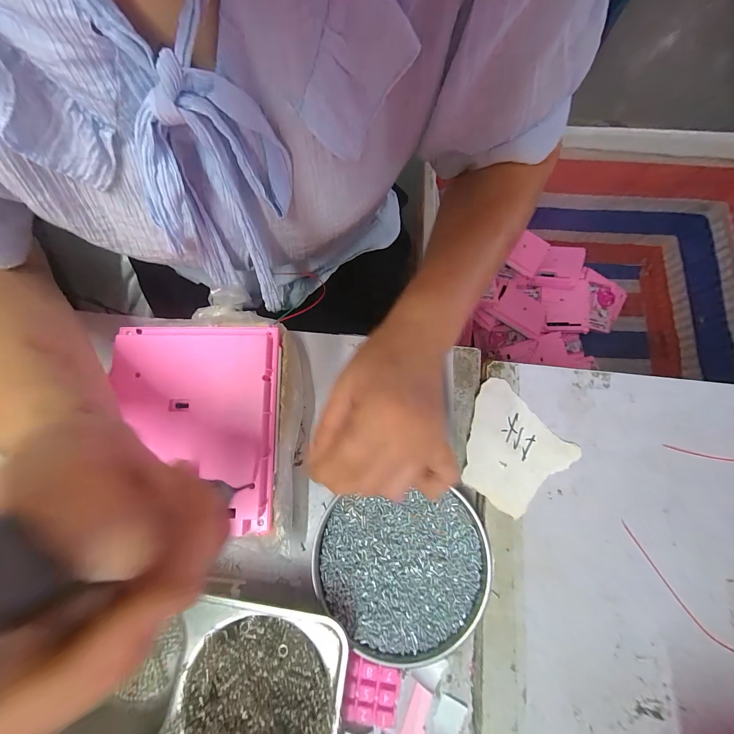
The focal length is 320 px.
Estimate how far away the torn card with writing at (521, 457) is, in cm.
28.0
